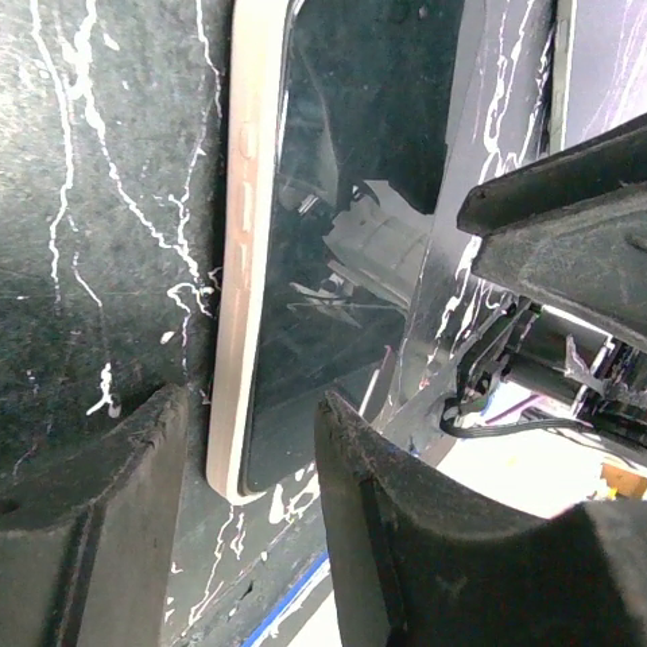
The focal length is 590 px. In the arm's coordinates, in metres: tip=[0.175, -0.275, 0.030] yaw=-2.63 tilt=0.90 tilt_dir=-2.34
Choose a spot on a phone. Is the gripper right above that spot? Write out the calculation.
Phone: at (341, 68)
Where the gripper would land: (225, 385)
Offset right in the image ≈ 0.049 m
Offset up in the image ≈ 0.070 m
Image right, in the arm's axes = (cos(yaw), sin(yaw)) = (cos(-2.63), sin(-2.63)) = (-0.872, -0.490)
Image up, in the arm's axes = (-sin(yaw), cos(yaw)) = (0.490, -0.872)
Move = offset right * image right + offset up * image up = 0.049 * (-0.872, -0.490) + 0.070 * (0.490, -0.872) = (-0.008, -0.085) m
New position = tip + move = (0.175, -0.275) + (-0.008, -0.085) = (0.167, -0.360) m
Length of the move = sqrt((-0.008)^2 + (-0.085)^2) = 0.085 m
Lined up (within 0.02 m)? 0.085 >= 0.02, so no
